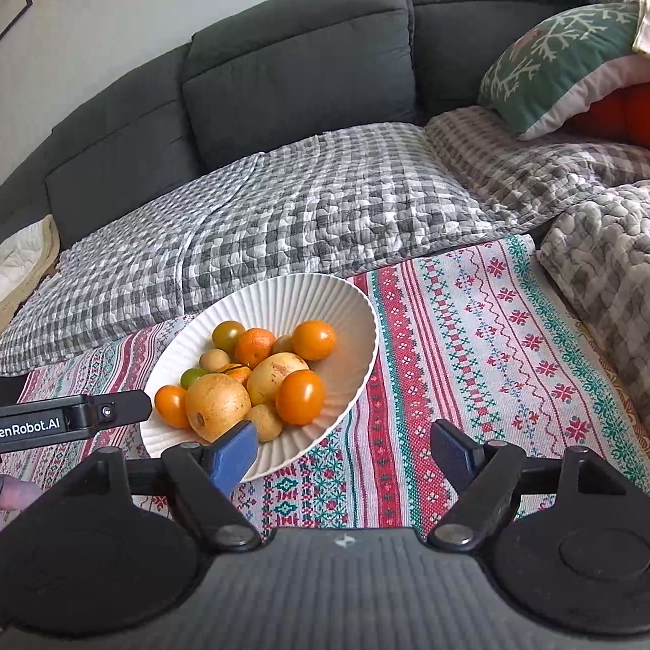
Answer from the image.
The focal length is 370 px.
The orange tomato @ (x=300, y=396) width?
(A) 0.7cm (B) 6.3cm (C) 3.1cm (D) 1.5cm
(C)
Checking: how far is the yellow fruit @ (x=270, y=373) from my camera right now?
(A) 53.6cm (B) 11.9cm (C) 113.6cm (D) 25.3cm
(D)
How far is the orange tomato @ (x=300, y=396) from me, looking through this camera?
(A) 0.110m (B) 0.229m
(B)
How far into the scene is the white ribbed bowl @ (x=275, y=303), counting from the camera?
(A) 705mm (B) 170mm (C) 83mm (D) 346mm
(D)
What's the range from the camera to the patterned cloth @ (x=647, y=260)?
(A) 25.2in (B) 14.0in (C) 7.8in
(C)
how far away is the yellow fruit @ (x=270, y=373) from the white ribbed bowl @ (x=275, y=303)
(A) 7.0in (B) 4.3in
(B)
